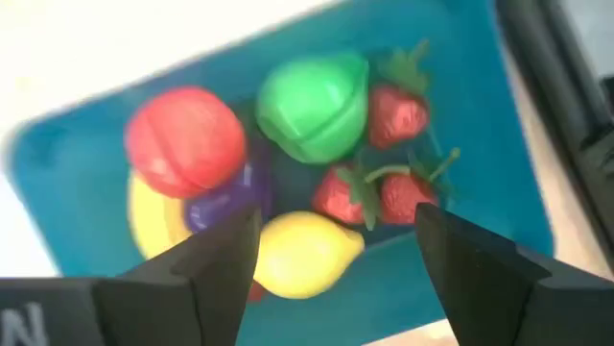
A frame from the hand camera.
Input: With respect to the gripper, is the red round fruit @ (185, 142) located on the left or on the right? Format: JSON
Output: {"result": "left"}
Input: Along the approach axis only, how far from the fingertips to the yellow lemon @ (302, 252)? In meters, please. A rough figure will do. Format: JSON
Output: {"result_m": 0.02}
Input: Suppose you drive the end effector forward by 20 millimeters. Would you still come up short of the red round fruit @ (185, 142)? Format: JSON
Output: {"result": false}
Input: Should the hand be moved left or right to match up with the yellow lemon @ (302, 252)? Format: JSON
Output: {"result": "left"}
